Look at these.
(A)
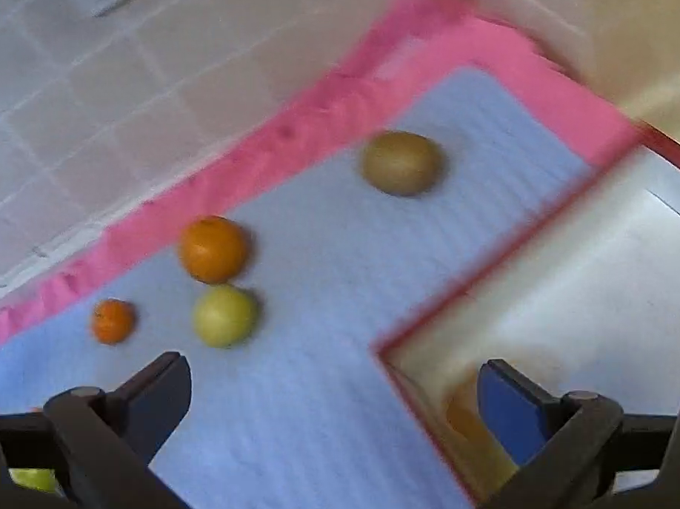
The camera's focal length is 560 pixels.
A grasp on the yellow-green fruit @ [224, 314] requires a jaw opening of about 0.048 m.
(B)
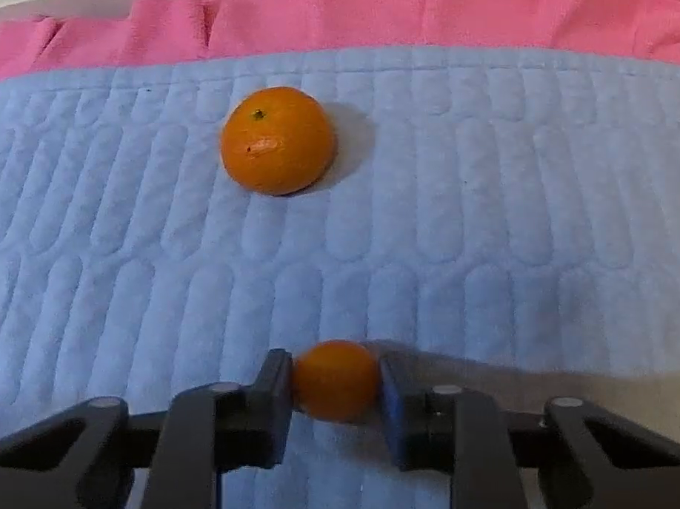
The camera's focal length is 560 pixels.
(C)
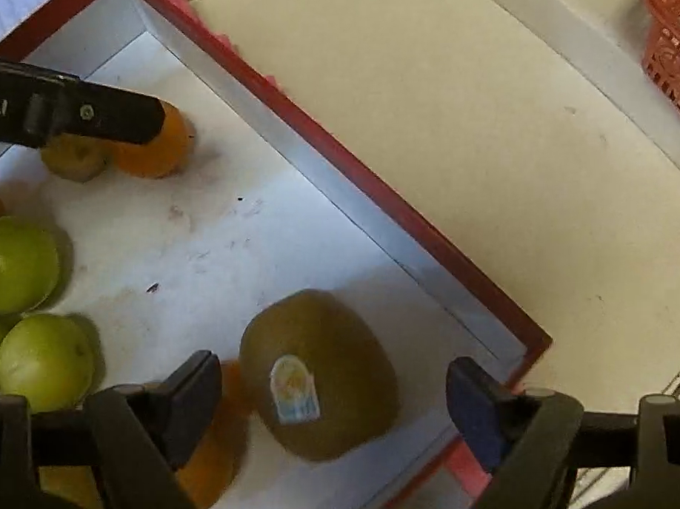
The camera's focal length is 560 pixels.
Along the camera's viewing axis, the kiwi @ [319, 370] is 0.191 m out.
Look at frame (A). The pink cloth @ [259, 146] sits 0.520 m from the camera.
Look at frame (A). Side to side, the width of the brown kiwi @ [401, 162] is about 0.068 m.
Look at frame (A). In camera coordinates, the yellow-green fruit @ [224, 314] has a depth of 0.396 m.
